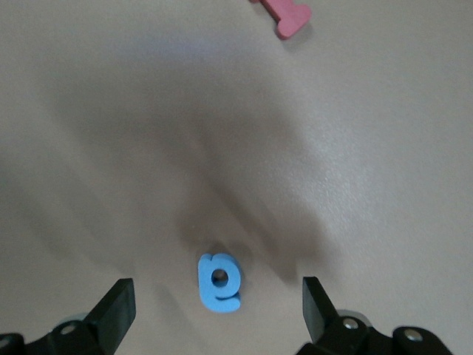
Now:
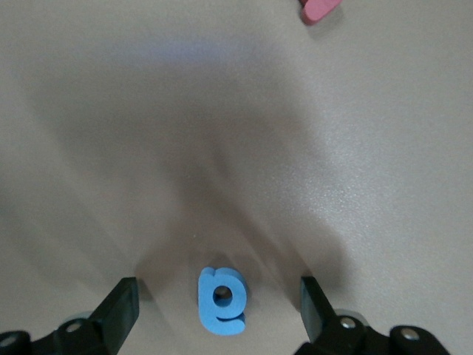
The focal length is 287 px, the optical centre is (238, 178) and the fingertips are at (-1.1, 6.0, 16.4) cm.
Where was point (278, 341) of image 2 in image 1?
[271, 317]
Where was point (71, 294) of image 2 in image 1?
[80, 273]
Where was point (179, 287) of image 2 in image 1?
[180, 270]
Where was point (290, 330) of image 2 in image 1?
[281, 307]
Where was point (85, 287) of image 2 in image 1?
[94, 267]
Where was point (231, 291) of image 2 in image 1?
[227, 273]
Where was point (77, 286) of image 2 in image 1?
[87, 264]
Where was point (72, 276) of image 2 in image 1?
[82, 256]
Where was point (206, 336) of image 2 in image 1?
[206, 313]
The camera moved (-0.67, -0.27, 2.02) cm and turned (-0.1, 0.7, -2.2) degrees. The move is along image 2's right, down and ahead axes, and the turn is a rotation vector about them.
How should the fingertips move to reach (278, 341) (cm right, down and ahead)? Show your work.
In image 1: (271, 317)
Lens distortion: small
Without the rotation = (271, 317) rotated by (0.1, -0.7, 2.2) degrees = (262, 317)
Disparity in y = 317 - 341 = -24 px
Pixels from centre = 317 - 178 = 139 px
Depth = (focal length * move down - pixels from centre * move ahead) / disparity = (287 * (-0.27) - 139 * 2.02) / (-24) = (-77.49 - 280.78) / (-24) = -358.27 / (-24) = 14.9 cm
Right of the camera = (x - centre x) * depth / focal length = (278 - 238) * 14.9 / 287 = 2.1 cm
Down from the camera = (y - centre y) * depth / focal length = (341 - 178) * 14.9 / 287 = 8.5 cm
Offset = (right, down, depth) - fingertips = (2.1, 8.5, 14.9) - (-1.1, 6.0, 16.4) = (3.2, 2.5, -1.5) cm
Would closing now pinch that exact spot? no
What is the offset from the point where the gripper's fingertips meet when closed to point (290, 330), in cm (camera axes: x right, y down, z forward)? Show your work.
In image 1: (281, 307)
Lens distortion: small
Without the rotation = (281, 307) rotated by (0.1, -0.7, 2.2) degrees = (272, 308)
Disparity in y = 308 - 330 = -22 px
Pixels from centre = 308 - 178 = 130 px
Depth = (focal length * move down - pixels from centre * move ahead) / disparity = (287 * (-0.27) - 130 * 2.02) / (-22) = (-77.49 - 262.6) / (-22) = -340.09 / (-22) = 15.5 cm
Right of the camera = (x - centre x) * depth / focal length = (290 - 238) * 15.5 / 287 = 2.8 cm
Down from the camera = (y - centre y) * depth / focal length = (330 - 178) * 15.5 / 287 = 8.2 cm
Offset = (right, down, depth) - fingertips = (2.8, 8.2, 15.5) - (-1.1, 6.0, 16.4) = (3.9, 2.2, -0.9) cm
Would closing now pinch that exact spot? no
